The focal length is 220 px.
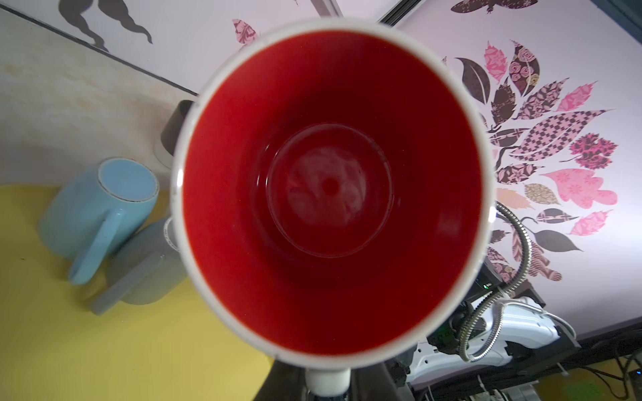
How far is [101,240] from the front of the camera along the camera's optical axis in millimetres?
222

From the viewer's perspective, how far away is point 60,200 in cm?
22.5

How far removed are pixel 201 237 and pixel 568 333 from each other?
54.7 cm

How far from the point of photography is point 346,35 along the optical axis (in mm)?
61

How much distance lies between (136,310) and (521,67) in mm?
987

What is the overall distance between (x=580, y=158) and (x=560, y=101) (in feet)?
0.495

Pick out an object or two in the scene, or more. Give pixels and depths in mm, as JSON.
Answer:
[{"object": "grey mug", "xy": [146, 274], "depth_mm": 239}, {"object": "blue mug", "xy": [101, 204], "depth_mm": 219}]

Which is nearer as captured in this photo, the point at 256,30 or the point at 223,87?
the point at 223,87

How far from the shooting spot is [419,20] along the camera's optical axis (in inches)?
29.82

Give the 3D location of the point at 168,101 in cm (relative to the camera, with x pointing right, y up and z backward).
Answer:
(-36.2, 19.2, -51.4)

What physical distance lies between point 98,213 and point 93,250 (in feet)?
0.113

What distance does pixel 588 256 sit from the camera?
564mm

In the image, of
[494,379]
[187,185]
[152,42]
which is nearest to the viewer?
[187,185]

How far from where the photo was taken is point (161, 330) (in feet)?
0.932

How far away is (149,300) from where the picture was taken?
11.15 inches

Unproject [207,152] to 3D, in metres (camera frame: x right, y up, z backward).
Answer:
(-0.036, 0.011, -0.068)

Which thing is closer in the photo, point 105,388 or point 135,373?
point 105,388

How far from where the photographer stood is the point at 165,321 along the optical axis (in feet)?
0.958
